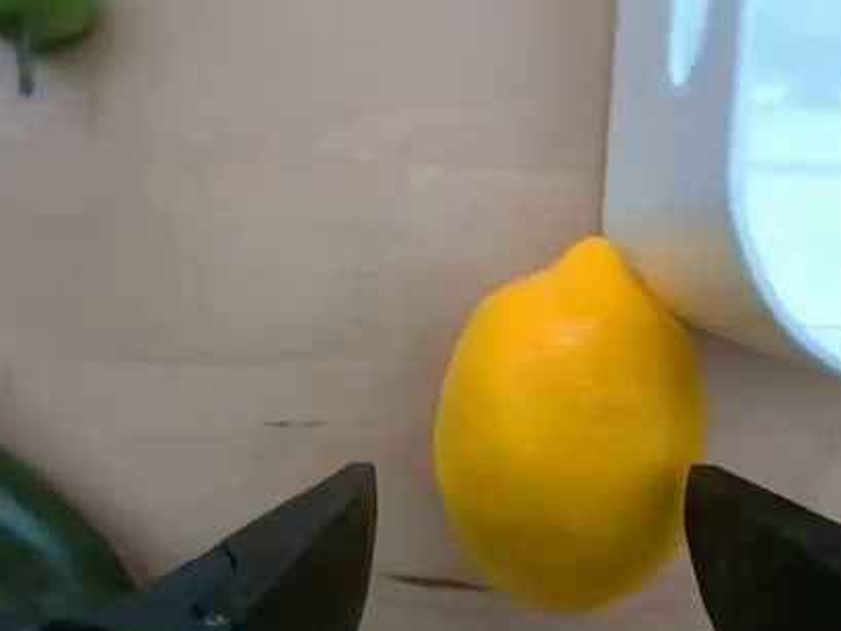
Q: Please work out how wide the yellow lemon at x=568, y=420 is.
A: Roughly 55 millimetres.
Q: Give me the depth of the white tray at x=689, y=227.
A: The depth is 110 millimetres.
